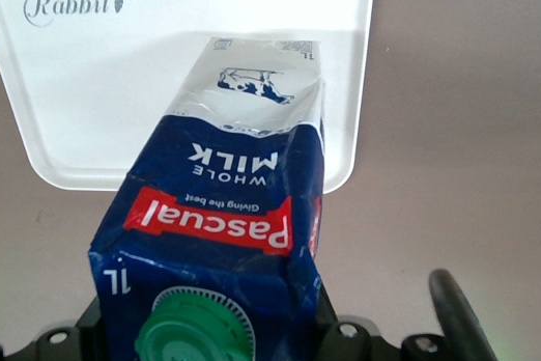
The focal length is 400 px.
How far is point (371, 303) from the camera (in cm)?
45.5
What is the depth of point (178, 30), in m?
0.32
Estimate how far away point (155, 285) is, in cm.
11.2
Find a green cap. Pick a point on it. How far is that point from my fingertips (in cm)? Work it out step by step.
Where the fingertips would meet: at (214, 288), depth ~ 16.4 cm
Green cap: at (193, 345), depth ~ 10.4 cm
Forward = object depth - fingertip depth = 10.4 - 16.4 = -6.0 cm
Right of the fingertips ~ -0.2 cm
Down from the fingertips ~ -0.7 cm
Straight-line distance = sqrt(forward**2 + right**2 + down**2) = sqrt((-6.0)**2 + (-0.2)**2 + (-0.7)**2) = 6.0 cm
